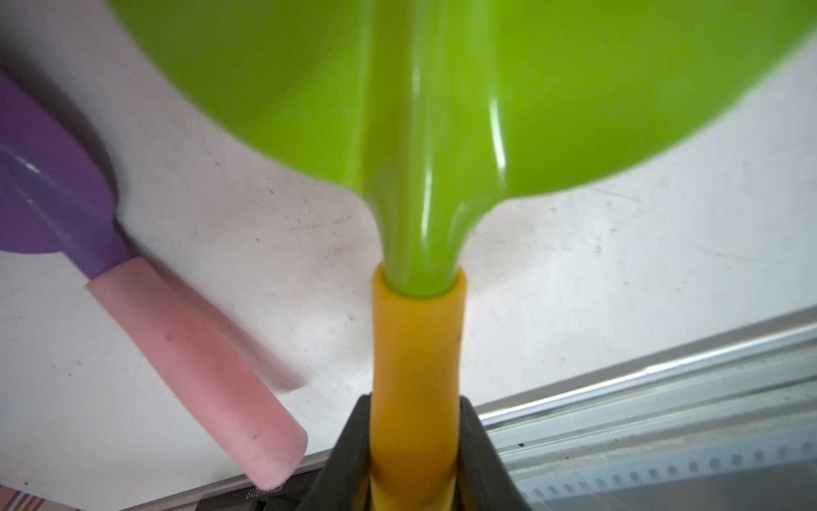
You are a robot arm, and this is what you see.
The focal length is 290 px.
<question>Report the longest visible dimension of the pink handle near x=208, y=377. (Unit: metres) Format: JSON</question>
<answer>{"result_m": 0.099}</answer>
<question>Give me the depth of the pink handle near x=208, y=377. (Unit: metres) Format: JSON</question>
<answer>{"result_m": 0.106}</answer>
